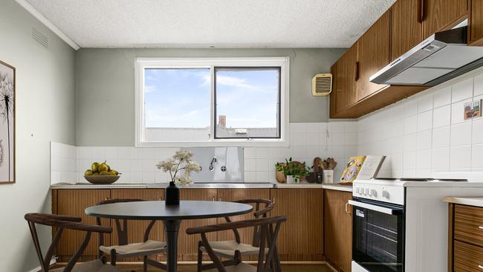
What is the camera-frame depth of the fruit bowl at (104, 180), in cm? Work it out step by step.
Opposite edges: (83, 177), (119, 177)
True size across the line of sight ≈ 38.3 cm
Size in pixels = 119 - 83 = 36 px
Focal length ≈ 430 px
Depth = focal length · true size / size in pixels = 430 · 38.3 / 36 = 457.5 cm
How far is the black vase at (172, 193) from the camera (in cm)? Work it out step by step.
Opposite edges: (172, 180), (172, 205)
True size across the line of sight ≈ 15.6 cm
Size in pixels = 205 - 180 = 25 px
Depth = focal length · true size / size in pixels = 430 · 15.6 / 25 = 268.3 cm
